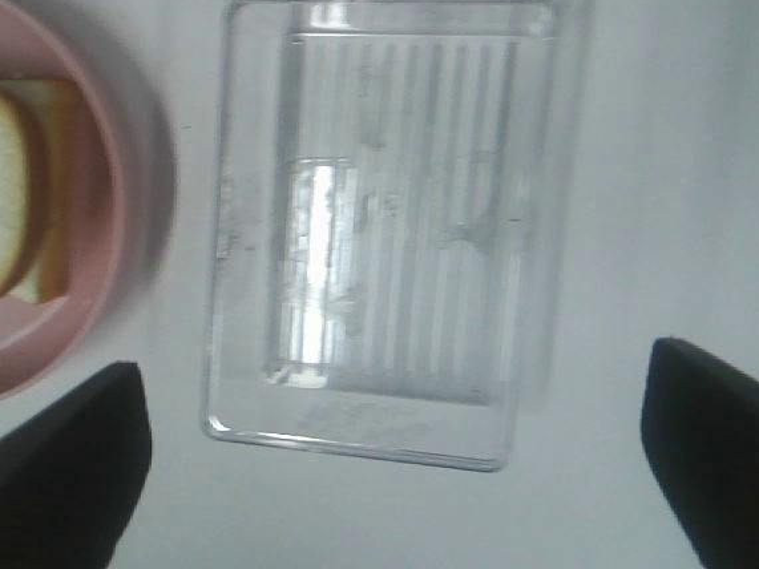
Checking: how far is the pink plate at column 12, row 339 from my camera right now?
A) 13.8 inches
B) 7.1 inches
A
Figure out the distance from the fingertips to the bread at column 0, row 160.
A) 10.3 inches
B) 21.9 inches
A
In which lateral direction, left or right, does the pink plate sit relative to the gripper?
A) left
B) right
A
